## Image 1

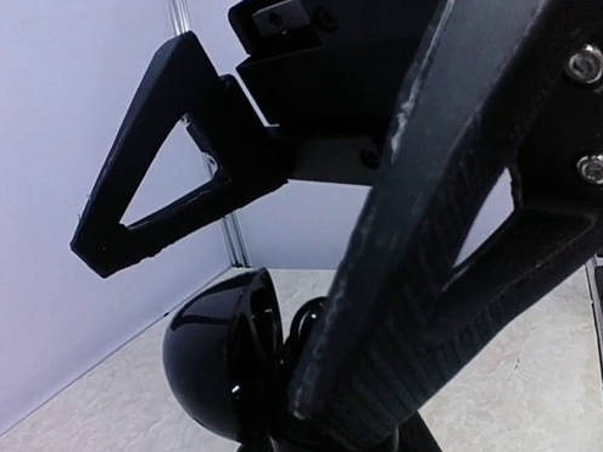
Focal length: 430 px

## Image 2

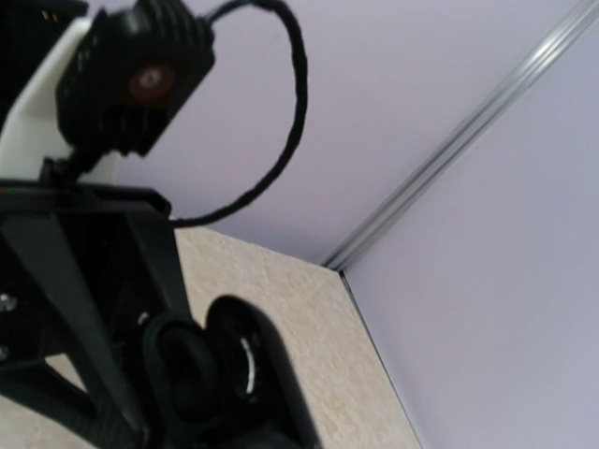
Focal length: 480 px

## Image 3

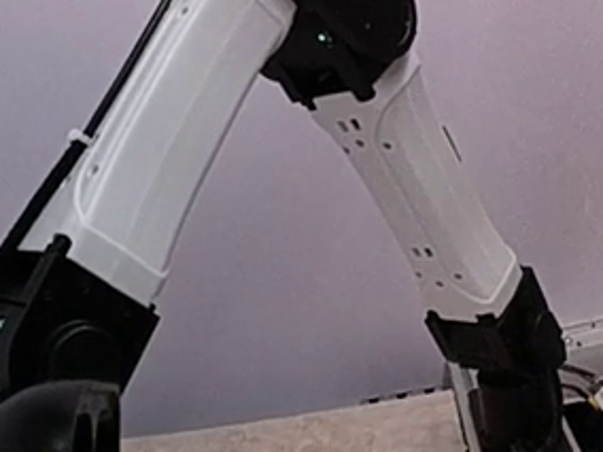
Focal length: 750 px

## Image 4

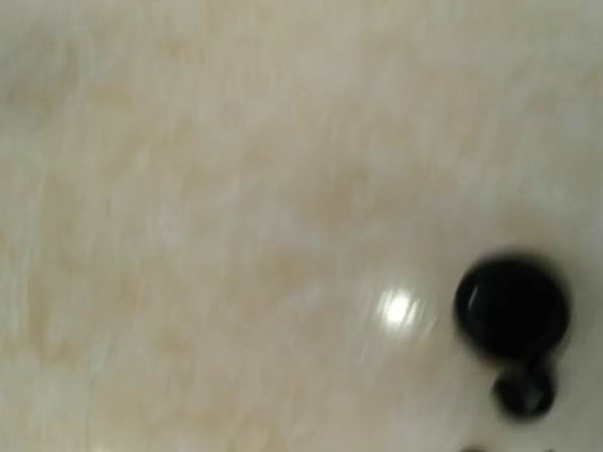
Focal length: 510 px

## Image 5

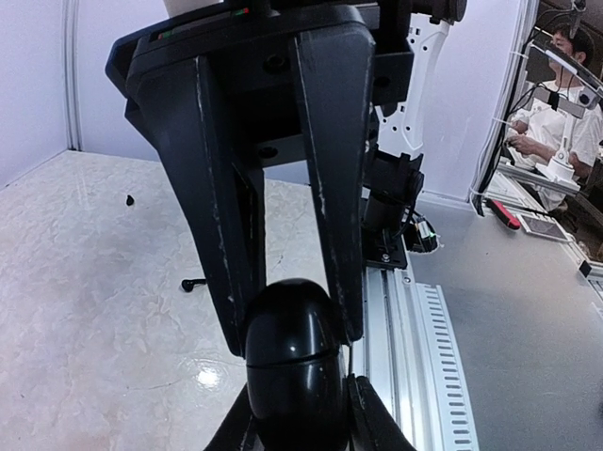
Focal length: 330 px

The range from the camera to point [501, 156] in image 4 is 25 centimetres.
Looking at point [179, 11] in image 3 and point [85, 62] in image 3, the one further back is point [85, 62] in image 3.
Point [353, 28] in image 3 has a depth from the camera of 40 centimetres.
